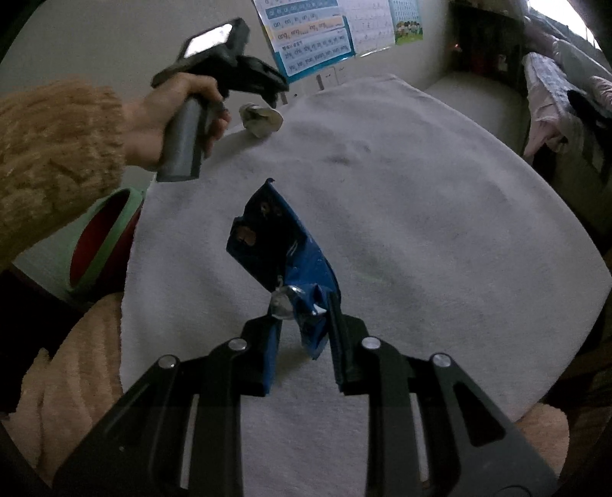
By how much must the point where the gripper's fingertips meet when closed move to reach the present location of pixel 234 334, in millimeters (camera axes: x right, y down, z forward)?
(-58, 40, 45)

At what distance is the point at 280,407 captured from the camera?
13.4 cm

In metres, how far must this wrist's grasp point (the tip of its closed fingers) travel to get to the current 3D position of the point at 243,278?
0.09

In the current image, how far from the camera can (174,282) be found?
0.22 m

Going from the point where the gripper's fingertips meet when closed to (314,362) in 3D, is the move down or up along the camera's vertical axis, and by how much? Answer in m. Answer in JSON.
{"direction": "down", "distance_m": 0.048}

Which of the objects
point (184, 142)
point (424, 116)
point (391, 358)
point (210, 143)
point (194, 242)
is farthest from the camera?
point (424, 116)

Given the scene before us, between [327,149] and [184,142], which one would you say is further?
[327,149]

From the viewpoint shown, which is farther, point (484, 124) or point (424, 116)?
point (484, 124)

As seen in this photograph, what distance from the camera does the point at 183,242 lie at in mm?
253

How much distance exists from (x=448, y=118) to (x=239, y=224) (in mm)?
327

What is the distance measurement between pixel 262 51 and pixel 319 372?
782mm

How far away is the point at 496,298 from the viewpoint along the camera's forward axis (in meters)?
0.13

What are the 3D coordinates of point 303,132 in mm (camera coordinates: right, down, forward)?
(-2, -158, 319)

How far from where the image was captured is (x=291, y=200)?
243 mm

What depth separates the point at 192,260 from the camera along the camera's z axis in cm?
23.2

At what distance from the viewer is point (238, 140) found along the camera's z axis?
36.1cm

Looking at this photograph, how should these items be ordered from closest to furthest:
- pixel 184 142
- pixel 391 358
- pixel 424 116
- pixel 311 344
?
pixel 391 358 → pixel 311 344 → pixel 184 142 → pixel 424 116

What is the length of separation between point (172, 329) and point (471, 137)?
0.42m

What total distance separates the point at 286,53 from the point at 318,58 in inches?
5.65

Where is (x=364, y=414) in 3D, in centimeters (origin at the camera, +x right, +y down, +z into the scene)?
(3.9, 11.3, 11.8)

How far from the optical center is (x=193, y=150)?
0.17m

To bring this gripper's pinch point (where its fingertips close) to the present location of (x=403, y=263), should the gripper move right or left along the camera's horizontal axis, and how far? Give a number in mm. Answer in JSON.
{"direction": "right", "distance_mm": 76}

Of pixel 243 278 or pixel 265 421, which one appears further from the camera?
pixel 243 278

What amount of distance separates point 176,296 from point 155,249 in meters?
0.09

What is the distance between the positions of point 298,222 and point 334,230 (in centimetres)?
8.3

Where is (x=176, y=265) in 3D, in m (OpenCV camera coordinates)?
(-0.143, 0.027, 0.235)

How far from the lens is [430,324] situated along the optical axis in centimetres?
14.0
